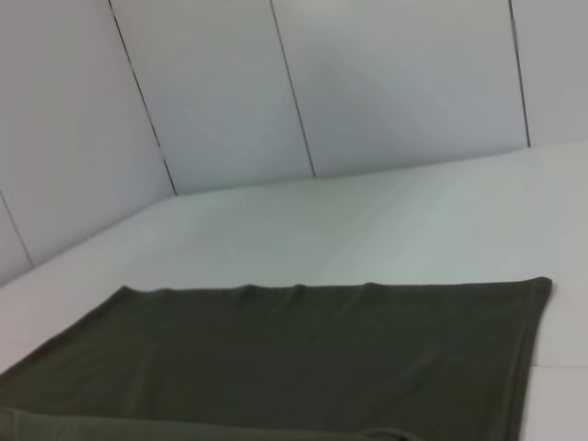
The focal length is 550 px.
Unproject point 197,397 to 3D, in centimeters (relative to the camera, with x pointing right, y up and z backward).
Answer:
(-8.4, -14.5, -46.4)

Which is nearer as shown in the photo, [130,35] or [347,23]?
[347,23]

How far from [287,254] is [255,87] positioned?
44.9 centimetres

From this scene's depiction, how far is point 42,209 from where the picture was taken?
1029 mm

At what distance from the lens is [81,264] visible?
0.958 metres

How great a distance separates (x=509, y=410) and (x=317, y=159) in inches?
29.43

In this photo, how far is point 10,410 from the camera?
0.527 m

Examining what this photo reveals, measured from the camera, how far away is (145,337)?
0.604 m

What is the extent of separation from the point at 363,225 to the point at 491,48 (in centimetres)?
34.1

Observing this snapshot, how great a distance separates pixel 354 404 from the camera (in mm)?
400

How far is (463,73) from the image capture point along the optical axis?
2.859ft

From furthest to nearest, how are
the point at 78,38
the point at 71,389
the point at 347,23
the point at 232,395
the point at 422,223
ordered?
the point at 78,38, the point at 347,23, the point at 422,223, the point at 71,389, the point at 232,395

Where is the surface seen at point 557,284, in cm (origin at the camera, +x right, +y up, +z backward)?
(22.3, -5.3, -48.6)

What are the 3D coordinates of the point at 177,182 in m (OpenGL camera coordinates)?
(-0.275, 0.092, -1.262)

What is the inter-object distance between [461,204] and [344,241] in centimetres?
16.5

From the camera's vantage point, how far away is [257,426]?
40.5 centimetres

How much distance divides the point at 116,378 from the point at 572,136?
0.733 metres

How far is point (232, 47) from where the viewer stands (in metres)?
1.048

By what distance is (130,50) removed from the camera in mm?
1173

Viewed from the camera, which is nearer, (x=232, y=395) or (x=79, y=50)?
(x=232, y=395)

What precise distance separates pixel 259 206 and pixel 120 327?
0.410 meters

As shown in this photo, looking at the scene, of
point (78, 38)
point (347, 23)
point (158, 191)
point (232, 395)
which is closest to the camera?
point (232, 395)

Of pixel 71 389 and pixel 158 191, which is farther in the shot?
pixel 158 191
